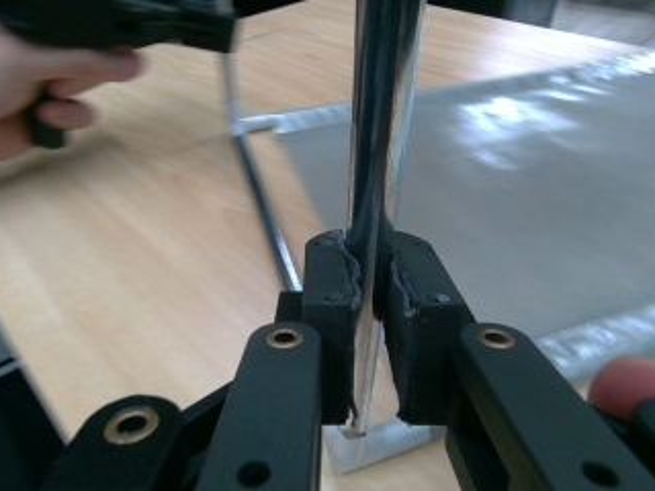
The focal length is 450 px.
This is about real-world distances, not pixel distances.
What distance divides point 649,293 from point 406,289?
0.191 metres

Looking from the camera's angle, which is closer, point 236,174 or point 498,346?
point 498,346

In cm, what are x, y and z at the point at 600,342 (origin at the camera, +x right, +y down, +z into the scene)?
(11.9, 4.2, 19.2)

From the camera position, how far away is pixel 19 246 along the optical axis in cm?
25.4

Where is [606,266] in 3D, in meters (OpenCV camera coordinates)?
(0.143, 0.011, 0.226)

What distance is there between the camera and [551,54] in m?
0.454

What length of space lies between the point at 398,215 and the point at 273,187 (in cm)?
8.4

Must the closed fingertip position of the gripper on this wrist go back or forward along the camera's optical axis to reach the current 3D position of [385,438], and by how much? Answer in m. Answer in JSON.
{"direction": "forward", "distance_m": 0.052}

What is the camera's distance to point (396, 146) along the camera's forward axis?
0.078 metres

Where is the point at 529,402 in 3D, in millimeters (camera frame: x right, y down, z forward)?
(26, 20, 57)

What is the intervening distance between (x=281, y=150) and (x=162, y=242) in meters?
0.115

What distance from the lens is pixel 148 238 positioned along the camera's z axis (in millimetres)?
256

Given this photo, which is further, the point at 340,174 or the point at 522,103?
the point at 522,103

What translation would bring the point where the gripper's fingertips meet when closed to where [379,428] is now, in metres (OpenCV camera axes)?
(0.011, 0.062, 0.055)

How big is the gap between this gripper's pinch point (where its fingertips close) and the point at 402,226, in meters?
0.149

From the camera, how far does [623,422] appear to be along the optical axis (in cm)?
6.2

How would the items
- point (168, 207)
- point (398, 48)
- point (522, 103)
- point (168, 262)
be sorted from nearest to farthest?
point (398, 48) < point (168, 262) < point (168, 207) < point (522, 103)

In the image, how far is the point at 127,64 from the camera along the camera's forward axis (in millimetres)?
279

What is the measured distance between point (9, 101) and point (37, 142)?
47 millimetres

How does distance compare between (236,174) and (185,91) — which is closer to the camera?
(236,174)

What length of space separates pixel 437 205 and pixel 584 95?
0.713ft

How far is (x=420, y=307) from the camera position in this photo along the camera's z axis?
0.075 m

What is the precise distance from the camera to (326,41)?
49.7 centimetres

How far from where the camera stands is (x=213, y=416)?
2.67 inches

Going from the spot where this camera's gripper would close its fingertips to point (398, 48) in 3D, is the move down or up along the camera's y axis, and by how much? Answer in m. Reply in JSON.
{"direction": "up", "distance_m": 0.037}

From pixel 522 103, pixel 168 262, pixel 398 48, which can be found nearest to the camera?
pixel 398 48

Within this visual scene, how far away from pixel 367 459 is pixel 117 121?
1.093ft
